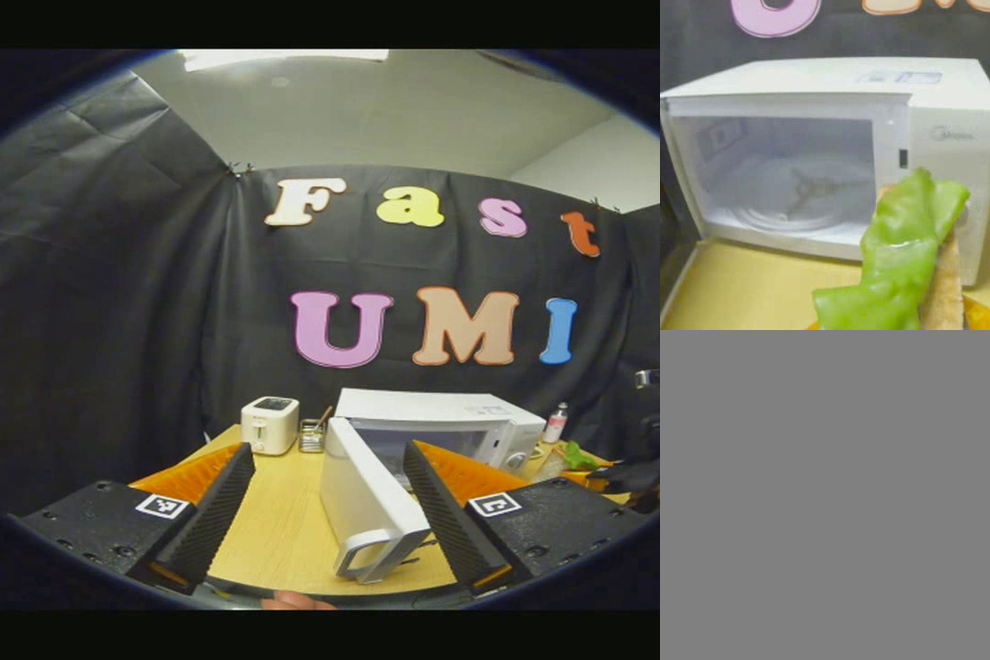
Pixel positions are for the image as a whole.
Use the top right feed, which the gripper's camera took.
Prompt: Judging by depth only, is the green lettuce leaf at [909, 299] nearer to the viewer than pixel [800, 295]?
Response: Yes.

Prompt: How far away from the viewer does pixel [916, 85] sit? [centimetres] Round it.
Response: ~33cm.

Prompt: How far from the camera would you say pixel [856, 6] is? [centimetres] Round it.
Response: ~65cm.

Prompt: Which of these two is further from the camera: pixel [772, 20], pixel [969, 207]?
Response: Pixel [772, 20].

